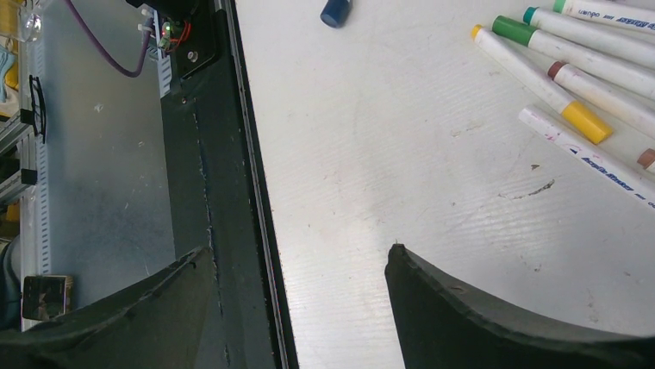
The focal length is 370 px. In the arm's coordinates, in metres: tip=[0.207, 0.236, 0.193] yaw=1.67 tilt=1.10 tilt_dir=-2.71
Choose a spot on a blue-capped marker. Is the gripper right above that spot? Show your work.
Blue-capped marker: pixel (330, 17)
Going straight down, the gripper lands at: (422, 254)
Error right in the picture ≈ -0.071 m
Error up in the picture ≈ 0.219 m
Picture right, in the arm's axes = (cos(yaw), sin(yaw)) = (cos(1.67), sin(1.67)) = (-0.099, 0.995)
Picture up, in the arm's axes = (-sin(yaw), cos(yaw)) = (-0.995, -0.099)
Move = error right × picture right + error up × picture up = -0.071 × (-0.099, 0.995) + 0.219 × (-0.995, -0.099) = (-0.211, -0.092) m
Target = tip + move = (0.207, 0.236) + (-0.211, -0.092) = (-0.004, 0.144) m
Distance to move = √((-0.211)² + (-0.092)²) = 0.230 m
Lined up (within 0.02 m)? 0.230 ≥ 0.02, so no
